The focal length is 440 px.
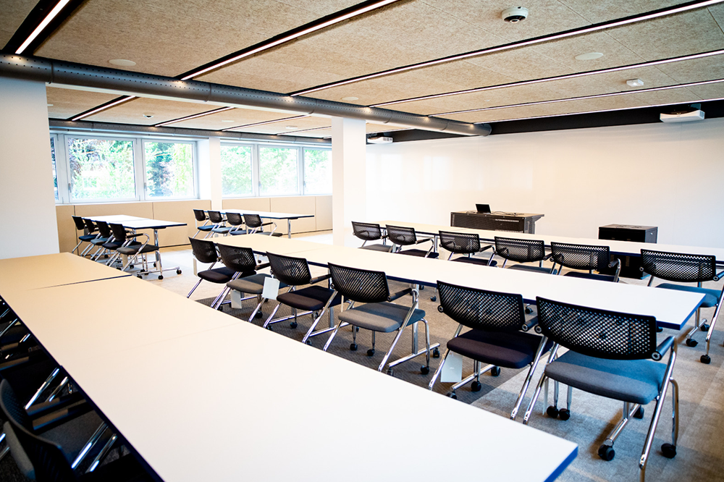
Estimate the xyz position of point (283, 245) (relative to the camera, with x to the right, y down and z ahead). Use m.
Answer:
(-0.84, 0.05, 4.77)

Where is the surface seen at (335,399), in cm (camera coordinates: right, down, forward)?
(-9, 52, 145)

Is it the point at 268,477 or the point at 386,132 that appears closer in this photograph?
the point at 268,477

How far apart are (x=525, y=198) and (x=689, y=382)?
711 centimetres

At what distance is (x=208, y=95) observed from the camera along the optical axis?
534cm

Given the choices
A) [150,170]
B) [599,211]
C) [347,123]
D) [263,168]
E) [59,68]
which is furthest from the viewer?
[263,168]

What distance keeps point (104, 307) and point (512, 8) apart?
3.16m

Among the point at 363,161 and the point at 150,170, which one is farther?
the point at 150,170

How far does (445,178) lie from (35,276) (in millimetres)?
9417

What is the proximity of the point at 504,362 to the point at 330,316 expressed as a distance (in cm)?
222

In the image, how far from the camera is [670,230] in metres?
8.02

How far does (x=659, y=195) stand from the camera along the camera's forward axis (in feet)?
26.6

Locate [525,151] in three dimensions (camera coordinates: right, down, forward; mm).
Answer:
(3619, -1973, 9820)

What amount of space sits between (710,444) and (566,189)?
7.57m

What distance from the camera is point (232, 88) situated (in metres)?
5.53

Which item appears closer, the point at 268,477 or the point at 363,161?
the point at 268,477

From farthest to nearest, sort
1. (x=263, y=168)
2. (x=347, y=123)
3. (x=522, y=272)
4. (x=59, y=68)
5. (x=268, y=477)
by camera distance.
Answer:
(x=263, y=168)
(x=347, y=123)
(x=59, y=68)
(x=522, y=272)
(x=268, y=477)

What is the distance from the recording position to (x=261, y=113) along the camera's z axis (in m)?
7.53

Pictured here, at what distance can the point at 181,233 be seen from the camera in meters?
10.2

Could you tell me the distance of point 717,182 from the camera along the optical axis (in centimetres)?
749

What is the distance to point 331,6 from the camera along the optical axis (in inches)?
116

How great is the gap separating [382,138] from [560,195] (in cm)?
467

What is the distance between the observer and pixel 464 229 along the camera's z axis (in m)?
5.95
